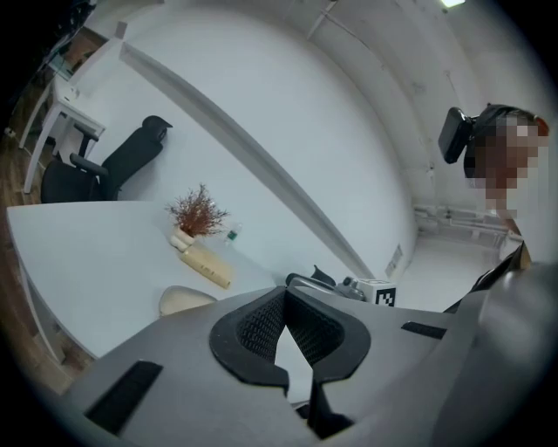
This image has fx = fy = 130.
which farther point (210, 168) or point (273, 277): point (273, 277)
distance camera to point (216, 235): 39.6 inches
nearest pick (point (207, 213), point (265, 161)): point (207, 213)
